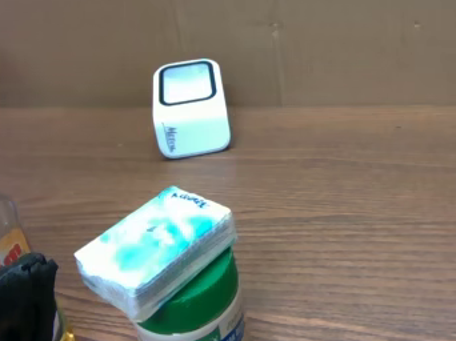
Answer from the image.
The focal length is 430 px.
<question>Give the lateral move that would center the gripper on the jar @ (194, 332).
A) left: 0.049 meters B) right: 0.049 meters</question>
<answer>A</answer>
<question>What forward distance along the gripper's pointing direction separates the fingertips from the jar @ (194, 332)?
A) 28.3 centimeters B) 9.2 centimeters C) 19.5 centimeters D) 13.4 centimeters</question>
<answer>B</answer>
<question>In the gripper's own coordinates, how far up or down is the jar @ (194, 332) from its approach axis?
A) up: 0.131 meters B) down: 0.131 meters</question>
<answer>B</answer>
